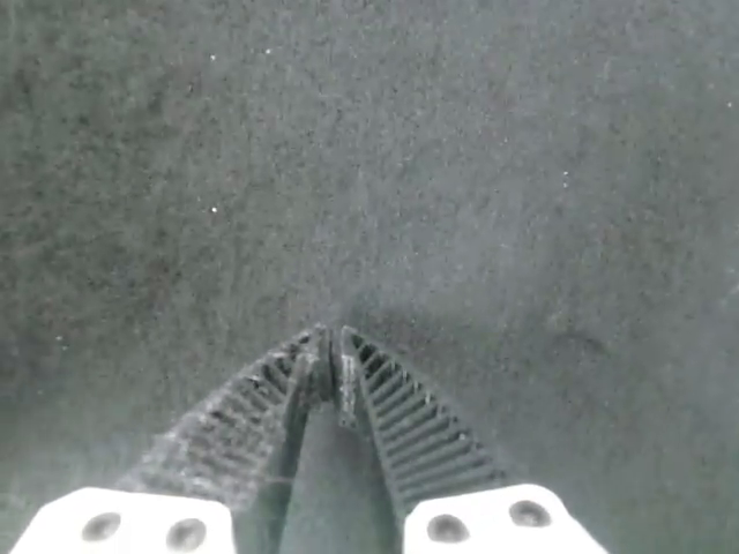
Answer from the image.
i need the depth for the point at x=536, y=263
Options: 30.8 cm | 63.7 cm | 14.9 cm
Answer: 14.9 cm
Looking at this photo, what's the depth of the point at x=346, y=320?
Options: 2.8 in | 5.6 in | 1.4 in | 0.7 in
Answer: 5.6 in
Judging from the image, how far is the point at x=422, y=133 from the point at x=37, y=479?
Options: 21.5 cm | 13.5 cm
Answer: 13.5 cm
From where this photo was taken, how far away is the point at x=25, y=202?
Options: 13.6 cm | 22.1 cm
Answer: 13.6 cm
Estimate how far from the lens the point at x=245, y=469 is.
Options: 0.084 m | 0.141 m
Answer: 0.084 m
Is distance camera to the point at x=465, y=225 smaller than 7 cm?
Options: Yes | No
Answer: No
